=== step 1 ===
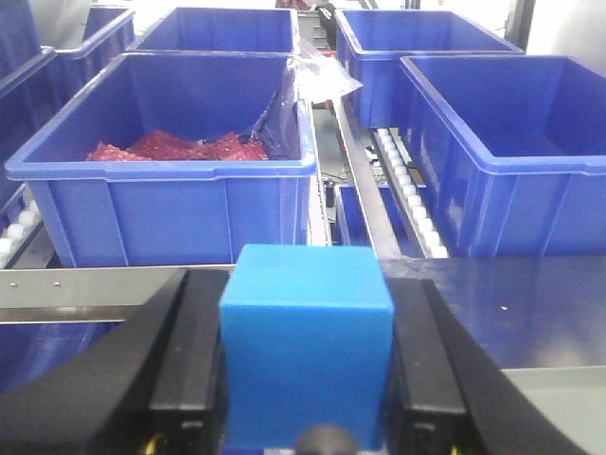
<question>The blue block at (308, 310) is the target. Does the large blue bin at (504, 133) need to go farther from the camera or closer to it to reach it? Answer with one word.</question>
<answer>closer</answer>
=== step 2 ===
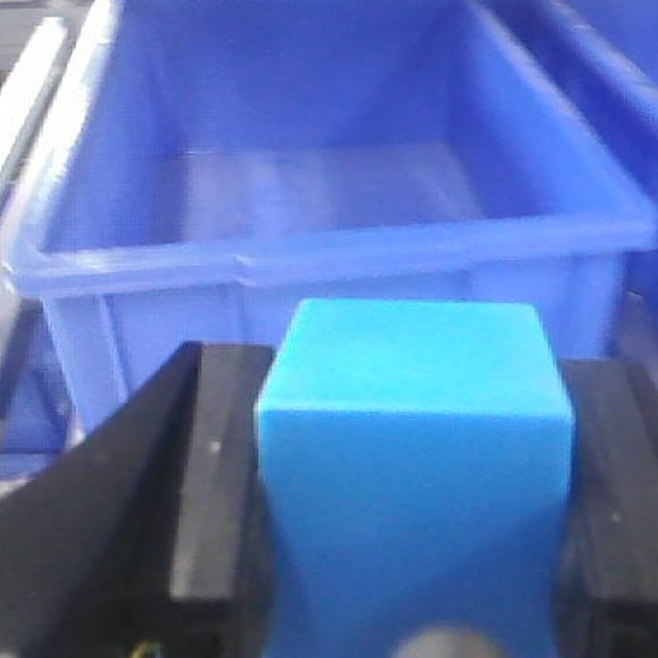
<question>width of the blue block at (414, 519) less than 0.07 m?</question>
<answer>Yes</answer>
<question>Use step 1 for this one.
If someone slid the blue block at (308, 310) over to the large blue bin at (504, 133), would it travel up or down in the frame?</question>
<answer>up</answer>
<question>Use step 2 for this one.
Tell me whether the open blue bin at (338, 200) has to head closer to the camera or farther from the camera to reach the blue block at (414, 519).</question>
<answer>closer</answer>
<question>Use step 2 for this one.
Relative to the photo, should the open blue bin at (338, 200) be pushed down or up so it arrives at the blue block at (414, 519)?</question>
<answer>down</answer>
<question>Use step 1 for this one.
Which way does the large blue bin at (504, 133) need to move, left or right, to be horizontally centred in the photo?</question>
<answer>left</answer>
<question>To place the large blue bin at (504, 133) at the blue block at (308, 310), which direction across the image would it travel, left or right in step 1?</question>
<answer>left</answer>
